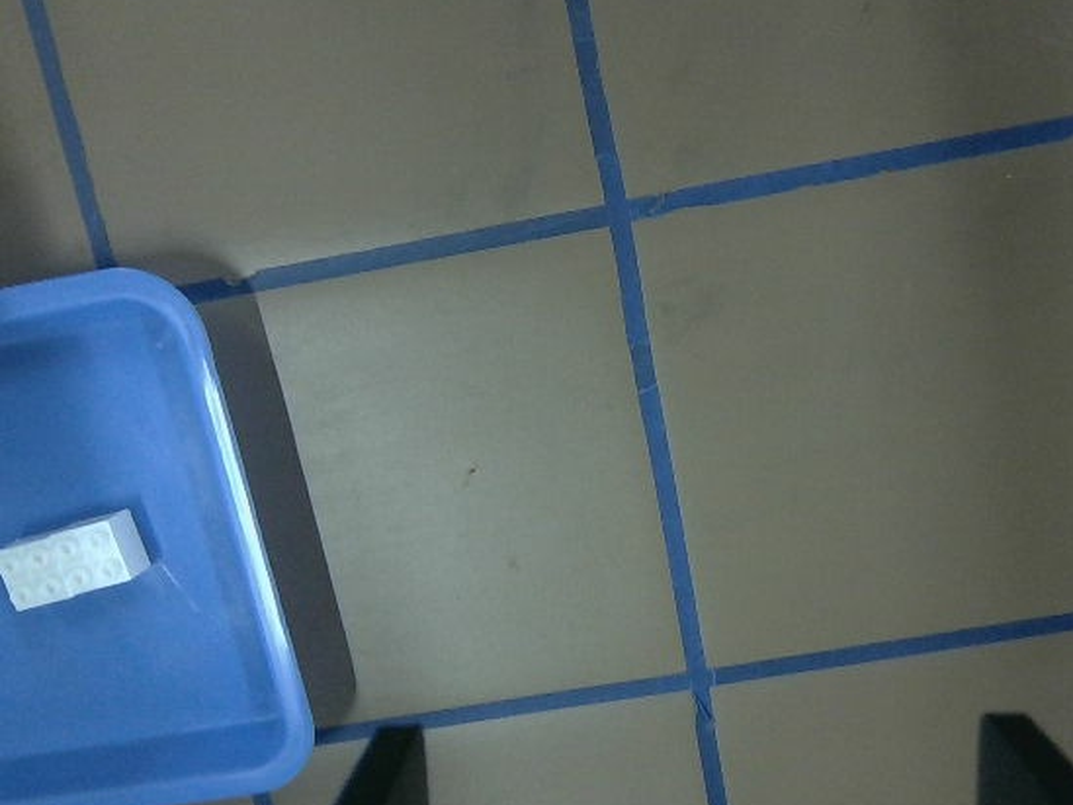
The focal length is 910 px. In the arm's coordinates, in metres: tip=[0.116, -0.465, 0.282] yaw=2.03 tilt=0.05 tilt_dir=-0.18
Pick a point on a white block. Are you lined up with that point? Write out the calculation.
White block: at (98, 553)
Spot straight below the gripper: (673, 441)
Offset right in the picture: about -0.281 m
Offset up in the picture: about -0.049 m
Picture right, in the arm's axes = (cos(yaw), sin(yaw)) = (cos(2.03), sin(2.03)) = (-0.443, 0.896)
Picture up, in the arm's axes = (-sin(yaw), cos(yaw)) = (-0.896, -0.443)
Move = offset right * picture right + offset up * picture up = -0.281 * (-0.443, 0.896) + (-0.049) * (-0.896, -0.443) = (0.168, -0.230) m
New position = tip + move = (0.116, -0.465) + (0.168, -0.230) = (0.284, -0.695) m
Length of the move = sqrt(0.168^2 + (-0.230)^2) = 0.285 m
Lined up (within 0.02 m)? 0.285 >= 0.02, so no
